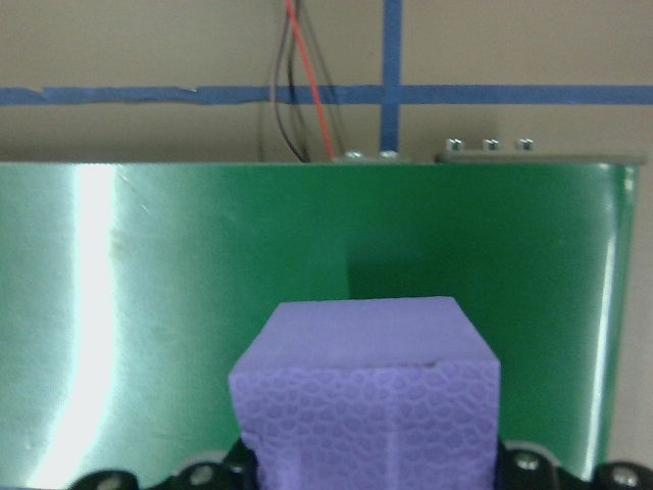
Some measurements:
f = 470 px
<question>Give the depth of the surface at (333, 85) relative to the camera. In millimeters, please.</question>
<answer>252</answer>
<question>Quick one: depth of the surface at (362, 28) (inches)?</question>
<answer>9.7</answer>
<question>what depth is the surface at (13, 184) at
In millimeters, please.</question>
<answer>202</answer>
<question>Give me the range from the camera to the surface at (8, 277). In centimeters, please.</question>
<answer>20.9</answer>
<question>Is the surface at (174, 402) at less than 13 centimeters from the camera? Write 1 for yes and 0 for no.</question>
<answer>0</answer>
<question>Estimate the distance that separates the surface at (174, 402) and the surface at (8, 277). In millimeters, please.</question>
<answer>93</answer>
